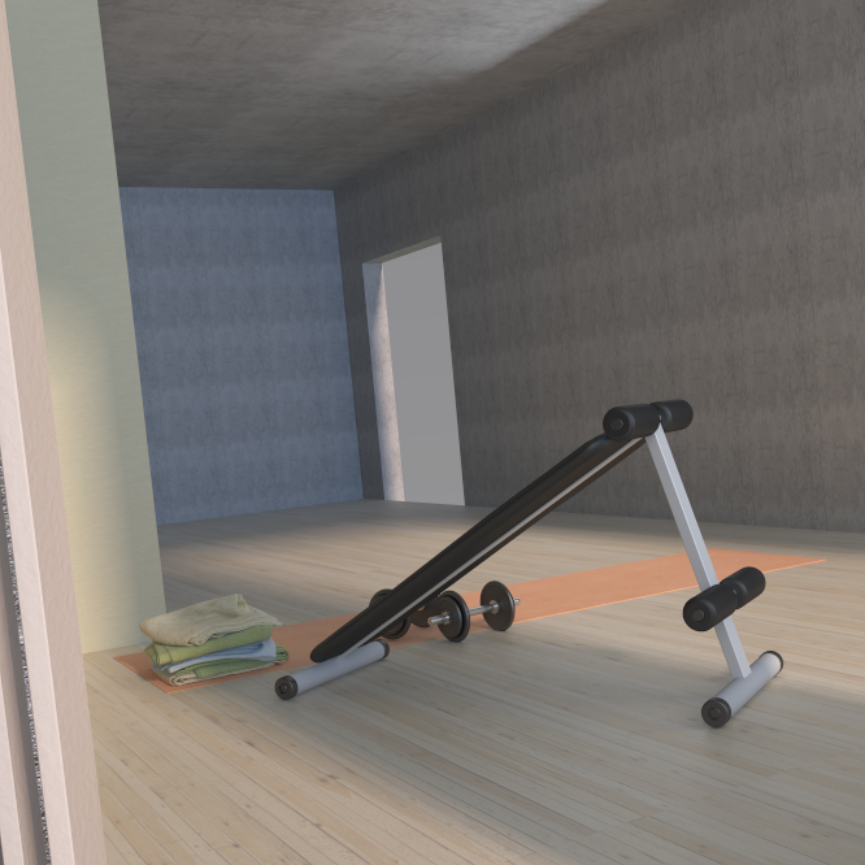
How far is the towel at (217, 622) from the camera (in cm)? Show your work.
Endpoints: (140, 626), (277, 620)
Physical size ≈ 44.7 cm
Apparent size = sqrt((277 - 140)^2 + (626 - 620)^2) = 137 px
Focal length ≈ 1150 px
Distance = focal length * physical size / apparent size = 1150 * 44.7 / 137 = 375.2 cm
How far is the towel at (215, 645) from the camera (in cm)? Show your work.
Endpoints: (145, 653), (270, 633)
Physical size ≈ 40.9 cm
Apparent size = sqrt((270 - 145)^2 + (653 - 633)^2) = 127 px
Distance = focal length * physical size / apparent size = 1150 * 40.9 / 127 = 370.4 cm
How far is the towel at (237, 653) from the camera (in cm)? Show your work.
Endpoints: (158, 670), (274, 641)
Physical size ≈ 38.8 cm
Apparent size = sqrt((274 - 158)^2 + (670 - 641)^2) = 120 px
Distance = focal length * physical size / apparent size = 1150 * 38.8 / 120 = 371.8 cm
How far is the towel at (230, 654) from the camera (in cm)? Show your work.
Endpoints: (159, 673), (275, 644)
Physical size ≈ 39.1 cm
Apparent size = sqrt((275 - 159)^2 + (673 - 644)^2) = 120 px
Distance = focal length * physical size / apparent size = 1150 * 39.1 / 120 = 374.7 cm
